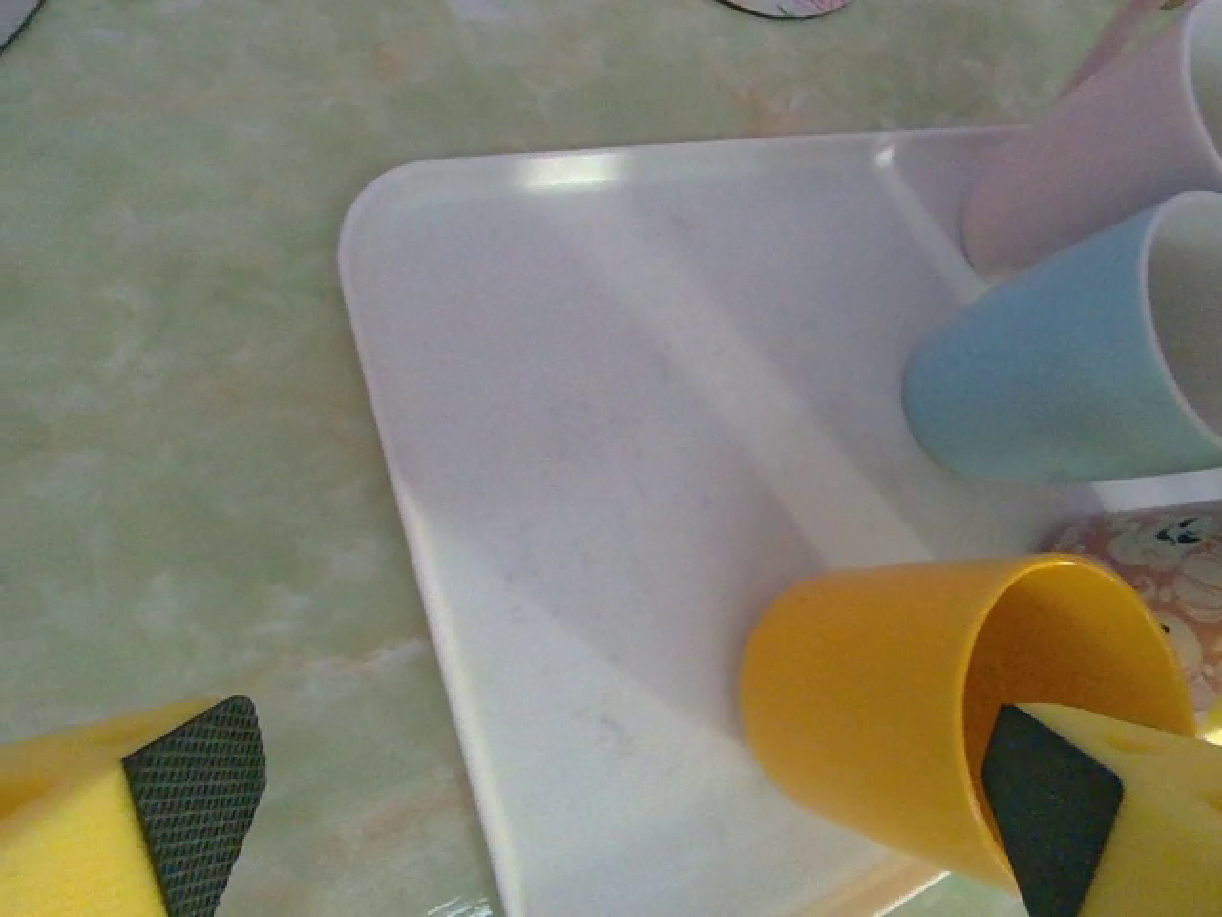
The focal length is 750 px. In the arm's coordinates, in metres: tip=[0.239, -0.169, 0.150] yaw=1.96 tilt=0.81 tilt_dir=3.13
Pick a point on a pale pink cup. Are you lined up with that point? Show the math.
Pale pink cup: pixel (1131, 142)
Spot straight below the gripper: (449, 654)
Offset right in the picture: about 0.202 m
Offset up in the picture: about 0.167 m
Picture right, in the arm's axes = (cos(yaw), sin(yaw)) = (cos(1.96), sin(1.96)) = (-0.379, 0.925)
Picture up, in the arm's axes = (-sin(yaw), cos(yaw)) = (-0.925, -0.379)
Move = offset right * picture right + offset up * picture up = 0.202 * (-0.379, 0.925) + 0.167 * (-0.925, -0.379) = (-0.231, 0.124) m
Target = tip + move = (0.239, -0.169) + (-0.231, 0.124) = (0.008, -0.045) m
Distance to move = sqrt((-0.231)^2 + 0.124^2) = 0.262 m
Lined up (within 0.02 m)? 0.262 >= 0.02, so no
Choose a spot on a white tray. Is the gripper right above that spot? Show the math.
White tray: pixel (634, 354)
Spot straight below the gripper: (449, 654)
Offset right in the picture: about 0.058 m
Offset up in the picture: about 0.099 m
Picture right, in the arm's axes = (cos(yaw), sin(yaw)) = (cos(1.96), sin(1.96)) = (-0.379, 0.925)
Picture up, in the arm's axes = (-sin(yaw), cos(yaw)) = (-0.925, -0.379)
Move = offset right * picture right + offset up * picture up = 0.058 * (-0.379, 0.925) + 0.099 * (-0.925, -0.379) = (-0.114, 0.016) m
Target = tip + move = (0.239, -0.169) + (-0.114, 0.016) = (0.125, -0.153) m
Distance to move = sqrt((-0.114)^2 + 0.016^2) = 0.115 m
Lined up (within 0.02 m)? 0.115 >= 0.02, so no
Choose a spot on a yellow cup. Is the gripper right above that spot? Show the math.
Yellow cup: pixel (881, 669)
Spot straight below the gripper: (449, 654)
Offset right in the picture: about 0.096 m
Offset up in the picture: about -0.001 m
Picture right, in the arm's axes = (cos(yaw), sin(yaw)) = (cos(1.96), sin(1.96)) = (-0.379, 0.925)
Picture up, in the arm's axes = (-sin(yaw), cos(yaw)) = (-0.925, -0.379)
Move = offset right * picture right + offset up * picture up = 0.096 * (-0.379, 0.925) + (-0.001) * (-0.925, -0.379) = (-0.035, 0.089) m
Target = tip + move = (0.239, -0.169) + (-0.035, 0.089) = (0.204, -0.080) m
Distance to move = sqrt((-0.035)^2 + 0.089^2) = 0.096 m
Lined up (within 0.02 m)? 0.096 >= 0.02, so no
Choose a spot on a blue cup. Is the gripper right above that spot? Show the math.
Blue cup: pixel (1079, 373)
Spot straight below the gripper: (449, 654)
Offset right in the picture: about 0.168 m
Offset up in the picture: about 0.083 m
Picture right, in the arm's axes = (cos(yaw), sin(yaw)) = (cos(1.96), sin(1.96)) = (-0.379, 0.925)
Picture up, in the arm's axes = (-sin(yaw), cos(yaw)) = (-0.925, -0.379)
Move = offset right * picture right + offset up * picture up = 0.168 * (-0.379, 0.925) + 0.083 * (-0.925, -0.379) = (-0.140, 0.124) m
Target = tip + move = (0.239, -0.169) + (-0.140, 0.124) = (0.099, -0.045) m
Distance to move = sqrt((-0.140)^2 + 0.124^2) = 0.187 m
Lined up (within 0.02 m)? 0.187 >= 0.02, so no
